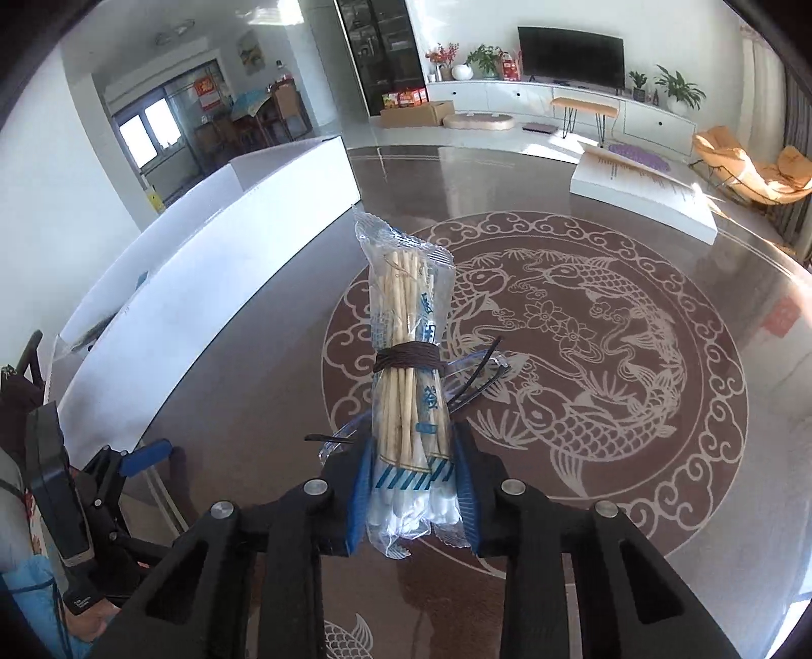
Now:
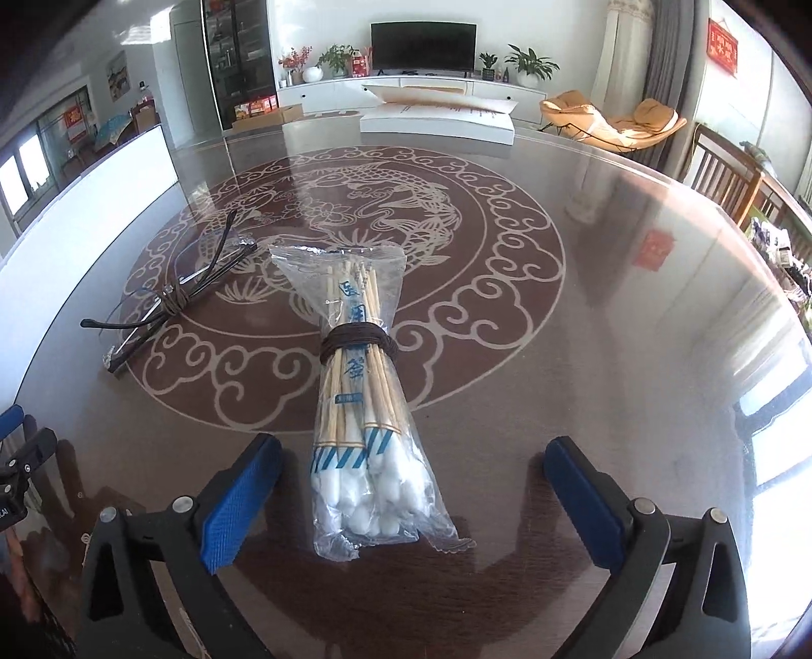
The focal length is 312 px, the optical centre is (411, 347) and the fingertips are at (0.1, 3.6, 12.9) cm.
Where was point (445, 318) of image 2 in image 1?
[663, 499]
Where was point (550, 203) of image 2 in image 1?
[745, 351]
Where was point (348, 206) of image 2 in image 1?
[593, 330]
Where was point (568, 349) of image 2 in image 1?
[723, 532]
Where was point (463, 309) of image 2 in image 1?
[676, 490]
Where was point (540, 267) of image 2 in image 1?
[731, 445]
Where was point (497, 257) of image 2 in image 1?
[706, 432]
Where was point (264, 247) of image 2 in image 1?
[515, 369]
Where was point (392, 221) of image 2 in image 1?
[634, 368]
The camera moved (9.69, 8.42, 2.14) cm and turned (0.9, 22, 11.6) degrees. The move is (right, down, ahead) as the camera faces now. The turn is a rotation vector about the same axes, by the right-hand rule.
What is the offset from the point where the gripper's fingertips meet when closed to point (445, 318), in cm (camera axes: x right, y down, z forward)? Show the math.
Same point in image 1: (663, 499)
Lens distortion: too large to triangulate
Depth ≈ 15.9 cm
Right of the camera = (x - centre x) * depth / focal length = (445 - 411) * 15.9 / 312 = 1.7 cm
Down from the camera = (y - centre y) * depth / focal length = (318 - 347) * 15.9 / 312 = -1.5 cm
From the fingertips = (right, down, depth) - fingertips = (1.7, -1.5, 15.9) - (0.1, 3.6, 12.9) = (1.6, -5.1, 3.0) cm
Is that point where the fingertips would close? no
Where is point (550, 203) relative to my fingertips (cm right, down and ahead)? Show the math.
Same point in image 1: (745, 351)
Lens distortion: large, but it mostly cancels out here
With the camera's turn undone = (745, 351) rotated by (-0.9, -22, -11.6) degrees = (553, 314)
Parallax in y = 314 - 203 = 111 px
Pixels from centre = 314 - 347 = -33 px
Depth = (focal length * move down - pixels from centre * move ahead) / parallax = (312 * 8.42 - (-33) * 2.14) / 111 = (2627.04 - (-70.62)) / 111 = 2697.66 / 111 = 24.3 cm
Right of the camera ≈ 12.7 cm
Down from the camera ≈ -13.2 cm
From the fingertips = (right, down, depth) - fingertips = (12.7, -13.2, 24.3) - (0.1, 3.6, 12.9) = (12.6, -16.8, 11.4) cm
Is that point where the fingertips would close? no
